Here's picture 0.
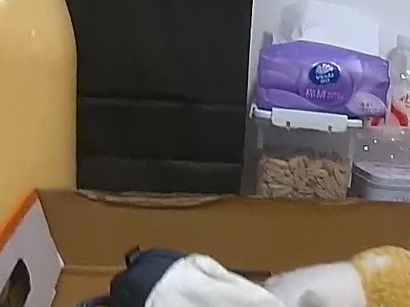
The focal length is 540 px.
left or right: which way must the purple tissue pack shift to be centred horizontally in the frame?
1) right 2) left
2) left
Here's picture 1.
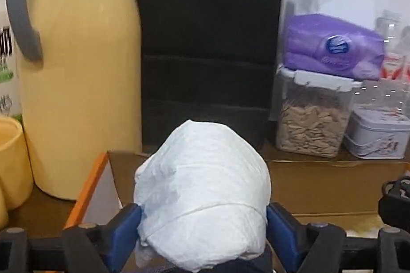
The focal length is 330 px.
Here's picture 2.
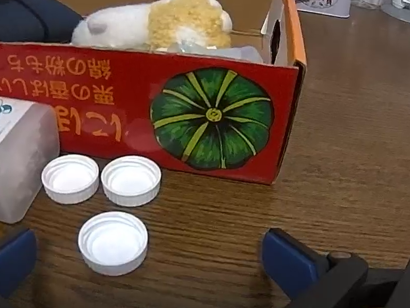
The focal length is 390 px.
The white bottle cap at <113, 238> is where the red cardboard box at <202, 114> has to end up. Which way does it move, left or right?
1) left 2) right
1) left
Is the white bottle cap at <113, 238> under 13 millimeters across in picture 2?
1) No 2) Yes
1) No
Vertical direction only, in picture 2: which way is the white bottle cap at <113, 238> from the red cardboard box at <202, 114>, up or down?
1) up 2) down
2) down
